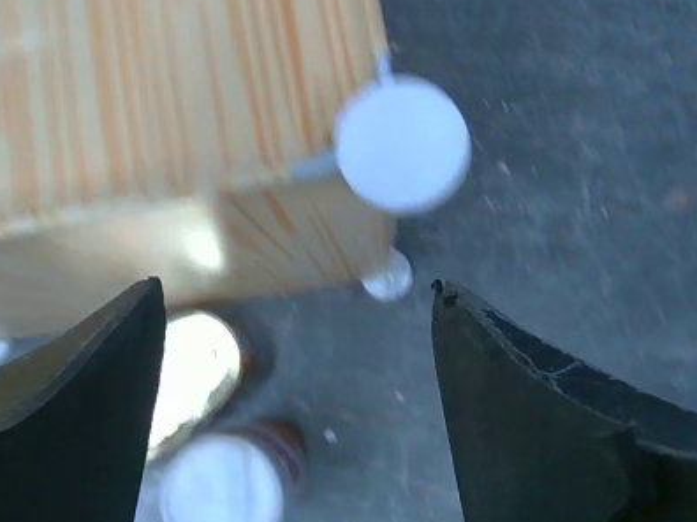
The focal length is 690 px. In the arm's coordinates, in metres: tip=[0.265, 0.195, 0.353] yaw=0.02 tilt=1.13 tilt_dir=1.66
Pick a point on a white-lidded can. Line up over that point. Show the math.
White-lidded can: pixel (227, 487)
Where the gripper would land: (368, 366)
Error right in the image ≈ -0.069 m
Error up in the image ≈ -0.067 m
Image right, in the arm's axes = (cos(yaw), sin(yaw)) = (cos(0.02), sin(0.02)) = (1.000, 0.020)
Image up, in the arm's axes = (-sin(yaw), cos(yaw)) = (-0.020, 1.000)
Move = error right * image right + error up * image up = -0.069 * (1.000, 0.020) + (-0.067) * (-0.020, 1.000) = (-0.068, -0.068) m
New position = tip + move = (0.265, 0.195) + (-0.068, -0.068) = (0.197, 0.127) m
Length of the move = sqrt((-0.068)^2 + (-0.068)^2) = 0.096 m
Lined up before moving (within 0.02 m)? 0.096 >= 0.02, so no
